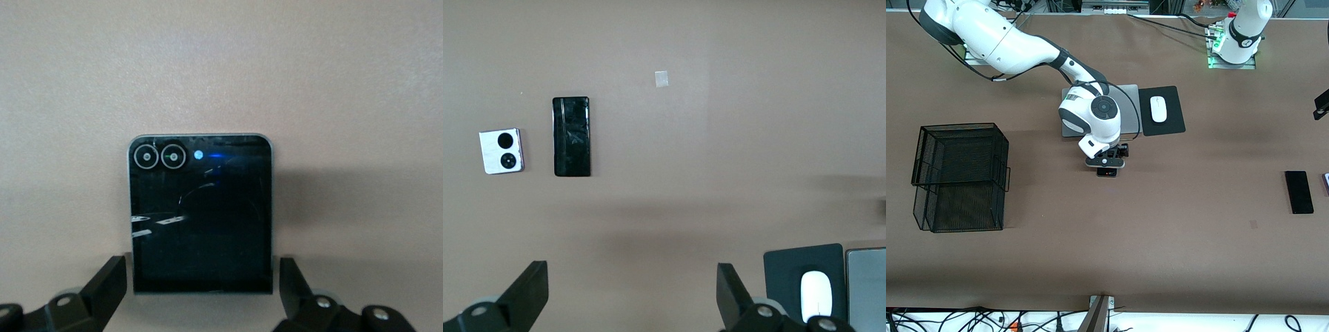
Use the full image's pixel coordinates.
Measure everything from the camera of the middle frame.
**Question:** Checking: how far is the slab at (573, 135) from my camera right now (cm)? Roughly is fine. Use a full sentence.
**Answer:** From the viewpoint of this photo, the slab at (573, 135) is 57 cm away.

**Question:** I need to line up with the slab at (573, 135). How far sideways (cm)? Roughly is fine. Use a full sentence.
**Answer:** Seen from the wrist camera, the slab at (573, 135) is offset from the fingertips by 14 cm to the left.

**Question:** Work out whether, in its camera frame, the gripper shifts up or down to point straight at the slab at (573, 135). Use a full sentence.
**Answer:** For the jaws to point directly at the slab at (573, 135), the camera frame direction is up.

